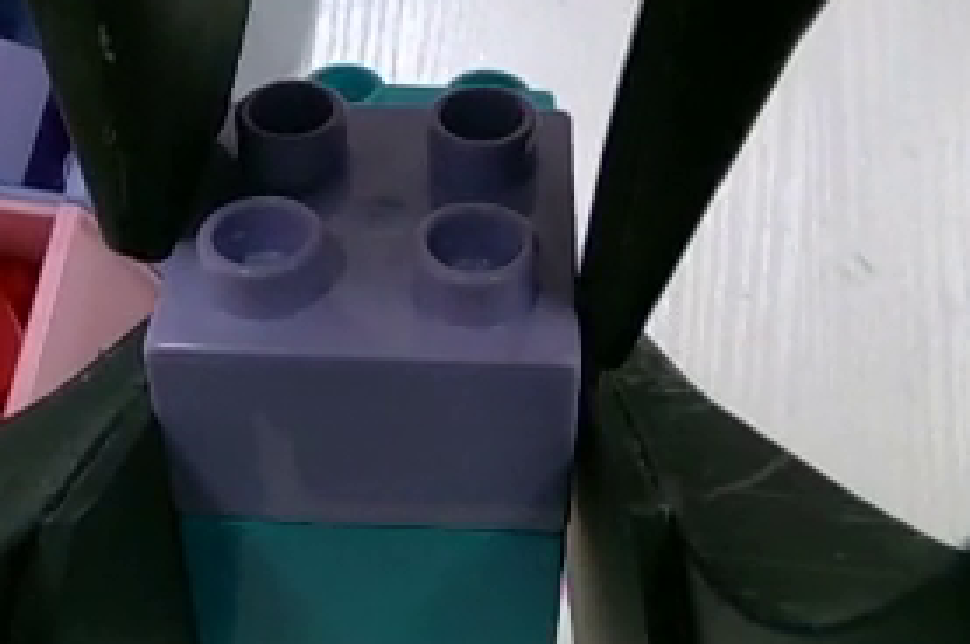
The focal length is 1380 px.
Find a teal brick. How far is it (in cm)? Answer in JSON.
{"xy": [281, 589], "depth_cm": 11.6}
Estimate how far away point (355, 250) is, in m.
0.108
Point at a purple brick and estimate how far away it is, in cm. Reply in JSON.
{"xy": [358, 337], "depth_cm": 10.2}
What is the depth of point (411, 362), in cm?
10.0
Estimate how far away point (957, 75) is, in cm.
33.7
